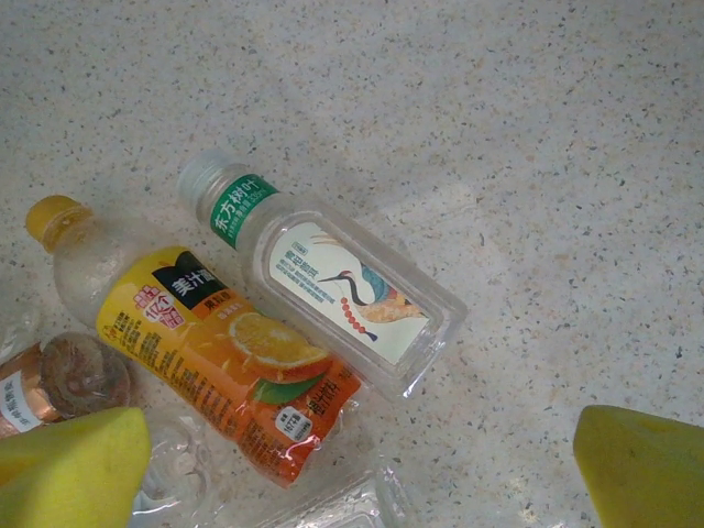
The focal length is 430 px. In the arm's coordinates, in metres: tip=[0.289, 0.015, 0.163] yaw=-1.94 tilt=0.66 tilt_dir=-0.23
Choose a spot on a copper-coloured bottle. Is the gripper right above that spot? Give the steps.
Copper-coloured bottle: pixel (50, 378)
Where the gripper would land: (383, 390)
Gap right in the picture ≈ -0.158 m
Gap up in the picture ≈ 0.004 m
Picture right, in the arm's axes = (cos(yaw), sin(yaw)) = (cos(-1.94), sin(-1.94)) = (-0.361, -0.933)
Picture up, in the arm's axes = (-sin(yaw), cos(yaw)) = (0.933, -0.361)
Move = gap right × picture right + gap up × picture up = -0.158 × (-0.361, -0.933) + 0.004 × (0.933, -0.361) = (0.061, 0.146) m
Goal = tip + move = (0.289, 0.015) + (0.061, 0.146) = (0.350, 0.161) m
Length of the move = √(0.061² + 0.146²) = 0.158 m
Lined up (within 0.02 m)? 0.158 ≥ 0.02, so no
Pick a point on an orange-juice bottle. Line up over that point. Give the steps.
Orange-juice bottle: pixel (215, 347)
Where the gripper would land: (383, 390)
Gap right in the picture ≈ -0.076 m
Gap up in the picture ≈ 0.019 m
Picture right, in the arm's axes = (cos(yaw), sin(yaw)) = (cos(-1.94), sin(-1.94)) = (-0.361, -0.933)
Picture up, in the arm's axes = (-sin(yaw), cos(yaw)) = (0.933, -0.361)
Move = gap right × picture right + gap up × picture up = -0.076 × (-0.361, -0.933) + 0.019 × (0.933, -0.361) = (0.045, 0.064) m
Goal = tip + move = (0.289, 0.015) + (0.045, 0.064) = (0.334, 0.079) m
Length of the move = √(0.045² + 0.064²) = 0.078 m
Lined up to begin with (within 0.02 m)? 0.078 ≥ 0.02, so no
